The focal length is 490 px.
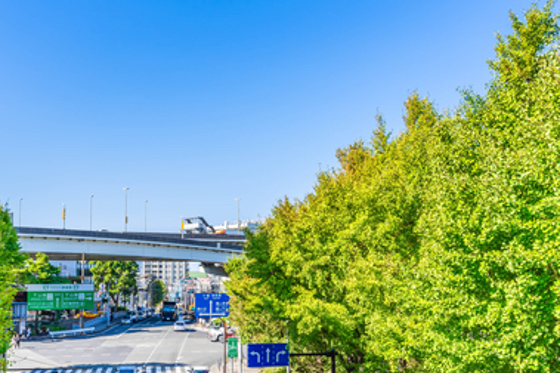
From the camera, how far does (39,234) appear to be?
51.2 metres

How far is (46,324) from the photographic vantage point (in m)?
72.9

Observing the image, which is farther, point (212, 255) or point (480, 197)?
point (212, 255)

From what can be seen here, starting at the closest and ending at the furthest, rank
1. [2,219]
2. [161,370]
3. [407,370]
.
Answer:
[407,370] → [2,219] → [161,370]

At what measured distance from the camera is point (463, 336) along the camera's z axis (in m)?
13.2

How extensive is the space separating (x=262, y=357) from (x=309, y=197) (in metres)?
11.7

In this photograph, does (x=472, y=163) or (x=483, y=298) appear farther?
(x=472, y=163)

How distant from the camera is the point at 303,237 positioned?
24.0 metres

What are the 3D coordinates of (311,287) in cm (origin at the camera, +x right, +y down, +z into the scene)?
(142, 479, 2328)

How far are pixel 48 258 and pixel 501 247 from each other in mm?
66460

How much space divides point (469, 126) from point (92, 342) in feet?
187

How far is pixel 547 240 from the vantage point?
11.3 meters

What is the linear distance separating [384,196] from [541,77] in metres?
6.73

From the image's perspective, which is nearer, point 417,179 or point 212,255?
point 417,179

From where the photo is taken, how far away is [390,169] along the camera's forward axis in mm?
21735

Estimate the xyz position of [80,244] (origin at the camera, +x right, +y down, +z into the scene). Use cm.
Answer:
(-2261, 661, 5384)

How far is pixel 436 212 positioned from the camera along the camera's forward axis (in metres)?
14.7

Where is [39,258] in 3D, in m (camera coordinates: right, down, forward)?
(-30.92, 9.18, 60.40)

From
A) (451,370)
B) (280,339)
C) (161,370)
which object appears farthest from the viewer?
(161,370)

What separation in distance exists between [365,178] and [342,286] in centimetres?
682

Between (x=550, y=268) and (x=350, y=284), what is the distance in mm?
7716

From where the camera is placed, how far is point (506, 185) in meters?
12.5

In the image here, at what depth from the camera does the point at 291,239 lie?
81.9 ft
